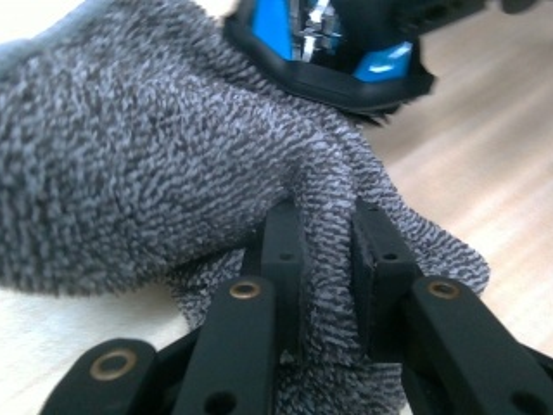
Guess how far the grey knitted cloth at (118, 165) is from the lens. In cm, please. about 8 cm
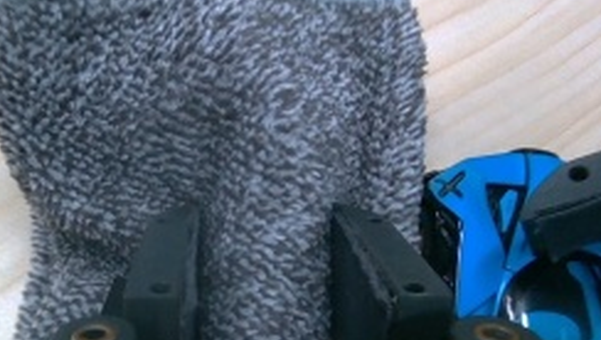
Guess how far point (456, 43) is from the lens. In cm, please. about 18 cm
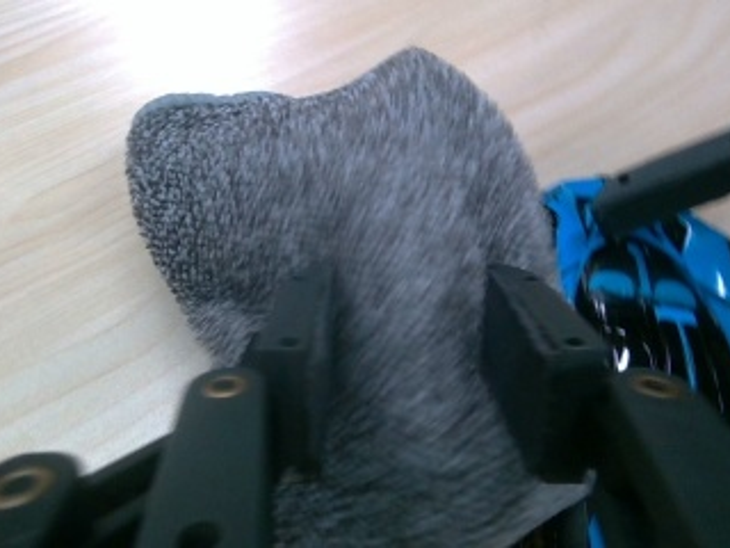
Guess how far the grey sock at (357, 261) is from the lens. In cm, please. about 10 cm
